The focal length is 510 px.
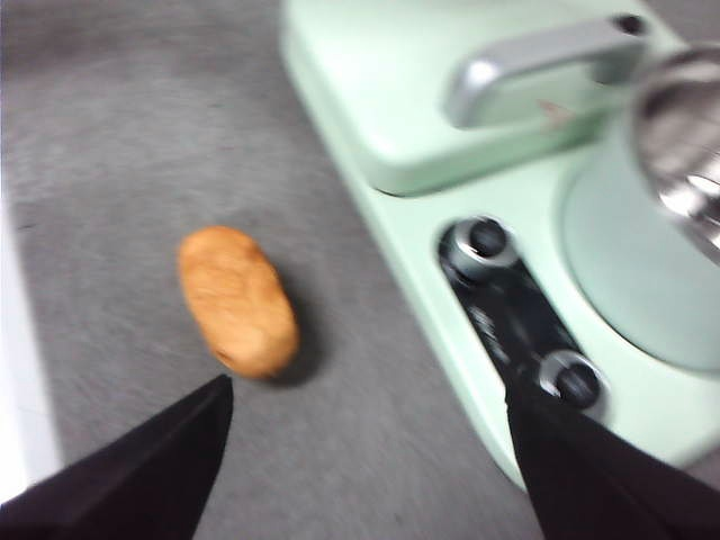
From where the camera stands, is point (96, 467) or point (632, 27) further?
point (632, 27)

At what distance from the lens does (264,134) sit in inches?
15.37

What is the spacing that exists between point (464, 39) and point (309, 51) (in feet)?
0.324

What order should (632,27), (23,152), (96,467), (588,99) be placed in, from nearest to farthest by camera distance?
(96,467) < (632,27) < (588,99) < (23,152)

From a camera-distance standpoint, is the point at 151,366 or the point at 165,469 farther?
the point at 151,366

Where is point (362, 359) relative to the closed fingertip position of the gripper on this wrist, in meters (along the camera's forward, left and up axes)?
(0.194, 0.005, -0.027)

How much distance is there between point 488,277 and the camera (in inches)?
11.06

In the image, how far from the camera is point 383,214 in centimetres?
30.2

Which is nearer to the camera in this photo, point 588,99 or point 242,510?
point 242,510

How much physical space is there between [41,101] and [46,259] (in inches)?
5.41

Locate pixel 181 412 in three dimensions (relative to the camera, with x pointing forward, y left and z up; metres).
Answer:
(0.100, 0.037, -0.028)

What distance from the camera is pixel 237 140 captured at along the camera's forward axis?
38.5cm

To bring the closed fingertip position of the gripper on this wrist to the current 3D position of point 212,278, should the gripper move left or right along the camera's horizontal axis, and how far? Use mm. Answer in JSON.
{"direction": "left", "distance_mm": 88}

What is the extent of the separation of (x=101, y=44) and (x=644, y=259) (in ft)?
1.399

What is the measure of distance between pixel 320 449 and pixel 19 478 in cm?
15.7

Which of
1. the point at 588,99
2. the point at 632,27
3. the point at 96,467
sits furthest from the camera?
the point at 588,99

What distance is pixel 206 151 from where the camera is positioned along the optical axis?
0.376m

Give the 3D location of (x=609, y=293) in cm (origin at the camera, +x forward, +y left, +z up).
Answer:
(27.3, -12.8, -1.3)

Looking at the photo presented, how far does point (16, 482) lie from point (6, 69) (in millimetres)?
309

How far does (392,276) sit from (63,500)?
0.281 meters

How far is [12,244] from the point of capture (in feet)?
1.062

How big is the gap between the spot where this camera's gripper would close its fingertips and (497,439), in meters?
0.152

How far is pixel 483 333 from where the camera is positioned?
27.3cm

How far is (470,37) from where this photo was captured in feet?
1.078

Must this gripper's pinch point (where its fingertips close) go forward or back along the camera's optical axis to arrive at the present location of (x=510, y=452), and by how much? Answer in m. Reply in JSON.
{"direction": "forward", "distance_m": 0.124}

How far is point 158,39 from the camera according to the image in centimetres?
42.4

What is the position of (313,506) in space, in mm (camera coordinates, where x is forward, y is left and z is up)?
(275, 30, -129)
